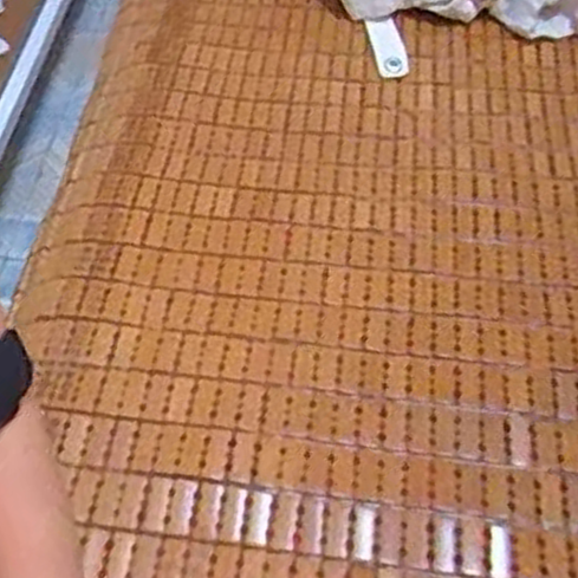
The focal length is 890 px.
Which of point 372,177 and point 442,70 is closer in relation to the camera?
point 372,177

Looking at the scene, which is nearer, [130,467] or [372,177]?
[130,467]

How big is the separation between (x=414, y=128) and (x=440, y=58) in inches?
3.62

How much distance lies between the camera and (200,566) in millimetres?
476

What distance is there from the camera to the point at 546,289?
59.0 centimetres

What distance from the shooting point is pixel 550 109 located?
70.0 centimetres

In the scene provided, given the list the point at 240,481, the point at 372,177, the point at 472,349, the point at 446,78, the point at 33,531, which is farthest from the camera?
the point at 446,78

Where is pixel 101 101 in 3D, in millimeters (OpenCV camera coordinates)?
(-155, -155, 714)

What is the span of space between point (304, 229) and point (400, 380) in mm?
131

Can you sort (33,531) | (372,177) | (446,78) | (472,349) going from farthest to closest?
(446,78)
(372,177)
(472,349)
(33,531)

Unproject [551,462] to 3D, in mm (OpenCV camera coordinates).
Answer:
(145, 95, 516)

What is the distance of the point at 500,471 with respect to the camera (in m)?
0.513

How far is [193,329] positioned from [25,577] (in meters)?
0.246

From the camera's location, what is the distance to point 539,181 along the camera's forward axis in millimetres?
654

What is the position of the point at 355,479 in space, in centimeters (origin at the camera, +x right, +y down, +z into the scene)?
(3.6, 10.4, 50.5)

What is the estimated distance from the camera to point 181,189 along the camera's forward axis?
0.636 meters

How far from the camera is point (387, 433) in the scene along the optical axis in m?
0.523

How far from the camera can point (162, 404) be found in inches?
20.85

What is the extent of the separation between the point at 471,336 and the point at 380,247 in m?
0.086

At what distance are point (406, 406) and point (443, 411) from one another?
22mm

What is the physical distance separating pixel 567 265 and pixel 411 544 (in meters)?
0.223

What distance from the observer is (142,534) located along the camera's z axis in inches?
19.09

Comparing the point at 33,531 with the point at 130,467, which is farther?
the point at 130,467
